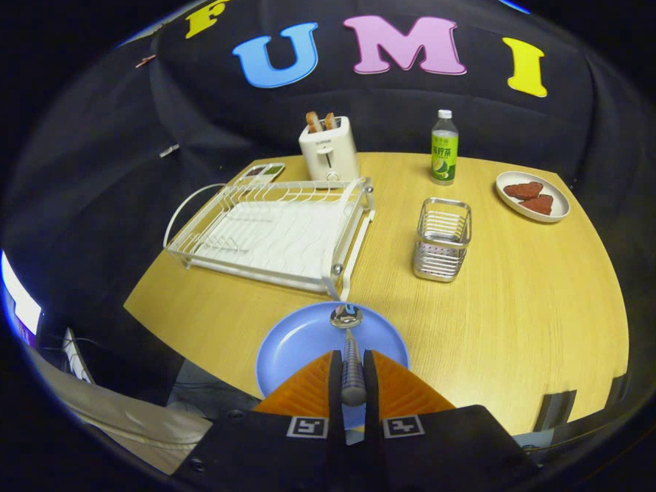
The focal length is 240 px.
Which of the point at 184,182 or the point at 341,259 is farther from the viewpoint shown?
the point at 184,182

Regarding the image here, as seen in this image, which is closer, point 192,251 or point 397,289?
point 397,289

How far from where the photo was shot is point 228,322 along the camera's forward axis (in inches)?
14.25

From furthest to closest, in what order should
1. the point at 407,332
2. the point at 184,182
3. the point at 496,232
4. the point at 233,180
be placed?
the point at 184,182, the point at 233,180, the point at 496,232, the point at 407,332

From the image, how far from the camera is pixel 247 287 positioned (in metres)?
0.41

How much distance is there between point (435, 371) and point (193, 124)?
47.92 inches

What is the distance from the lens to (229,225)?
22.32 inches

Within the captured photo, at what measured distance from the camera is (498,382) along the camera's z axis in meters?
0.19

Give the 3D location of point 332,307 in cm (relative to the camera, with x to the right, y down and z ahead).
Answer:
(0.4, 8.7, 28.8)

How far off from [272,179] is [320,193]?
0.726 ft

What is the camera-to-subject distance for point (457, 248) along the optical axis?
0.28m

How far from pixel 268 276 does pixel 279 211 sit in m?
0.23

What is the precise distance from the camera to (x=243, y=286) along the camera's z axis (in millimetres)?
414

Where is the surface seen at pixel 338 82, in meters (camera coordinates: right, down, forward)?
(0.013, -0.608, 0.602)

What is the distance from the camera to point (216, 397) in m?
0.84

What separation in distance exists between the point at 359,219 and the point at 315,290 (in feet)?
0.64

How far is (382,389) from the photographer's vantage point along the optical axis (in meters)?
0.09
